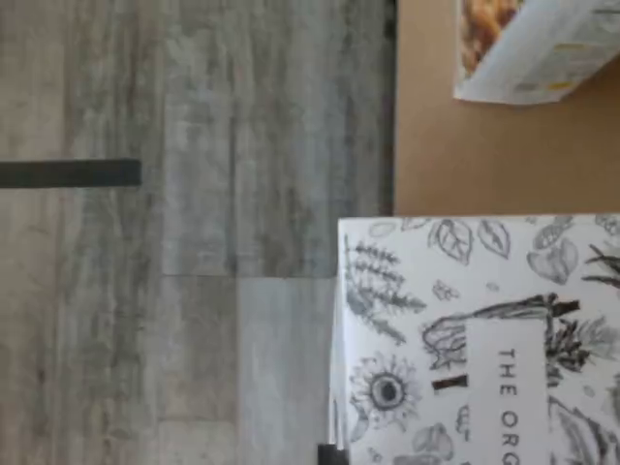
From the camera, how far is the spot at pixel 315,315? A rough figure will do.
approx. 40 cm
How far away does the spot at pixel 15,400 sit from the point where this was shot? A rough figure will do.
approx. 40 cm
Is the spot at pixel 208,62 in excess of 20 cm from the lens?
yes
What's the range from the camera to the spot at pixel 73,398? A rough figure will do.
approx. 40 cm
What depth would a depth sensor at the camera report for the spot at pixel 108,260? A rough figure will do.
approx. 40 cm
Given the spot at pixel 298,358 and the spot at pixel 546,15, return the one closer to the camera.
the spot at pixel 546,15
Measure the straight-line distance from the spot at pixel 546,15 to the spot at pixel 298,358. A rough figure will do.
approx. 26 cm
